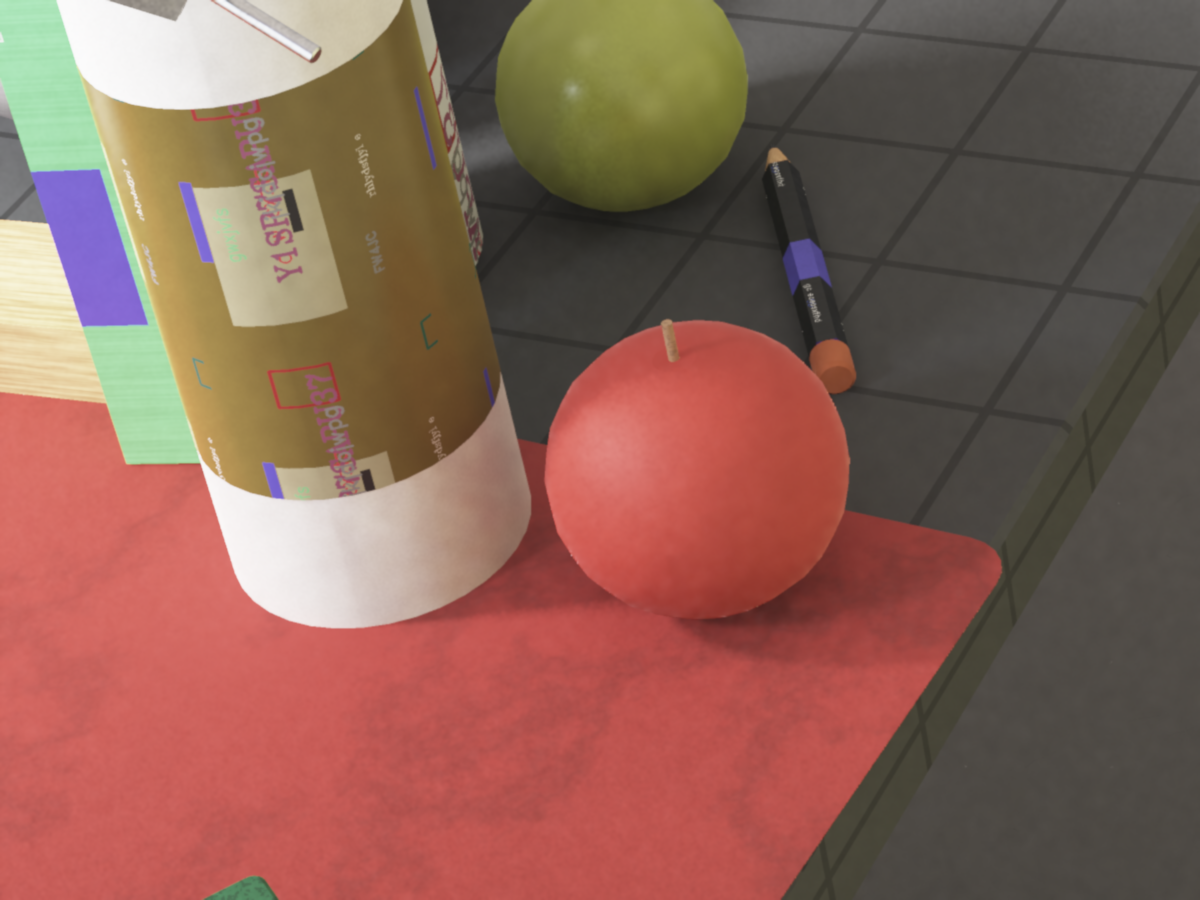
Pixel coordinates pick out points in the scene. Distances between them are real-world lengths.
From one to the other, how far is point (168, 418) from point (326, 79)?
16.8cm

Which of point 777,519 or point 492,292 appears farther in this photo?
point 492,292

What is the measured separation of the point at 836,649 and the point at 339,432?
125mm

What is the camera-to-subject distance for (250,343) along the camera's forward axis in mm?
831

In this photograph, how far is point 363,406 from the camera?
2.765ft

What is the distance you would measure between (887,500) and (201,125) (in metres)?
0.198

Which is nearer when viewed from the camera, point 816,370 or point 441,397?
point 441,397

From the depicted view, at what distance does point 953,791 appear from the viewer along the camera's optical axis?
2.028 metres

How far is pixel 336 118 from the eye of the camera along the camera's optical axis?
0.801 meters

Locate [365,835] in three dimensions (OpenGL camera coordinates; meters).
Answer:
(-0.053, -0.087, -0.823)

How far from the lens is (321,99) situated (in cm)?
79.7

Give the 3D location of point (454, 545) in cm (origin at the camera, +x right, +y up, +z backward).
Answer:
(-3.5, -2.3, -87.6)

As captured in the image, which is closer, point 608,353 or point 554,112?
point 608,353

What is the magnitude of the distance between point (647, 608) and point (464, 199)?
6.84 inches

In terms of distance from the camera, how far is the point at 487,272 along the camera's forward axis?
0.992 meters

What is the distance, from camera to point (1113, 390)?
0.918m

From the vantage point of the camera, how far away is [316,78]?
79.3cm
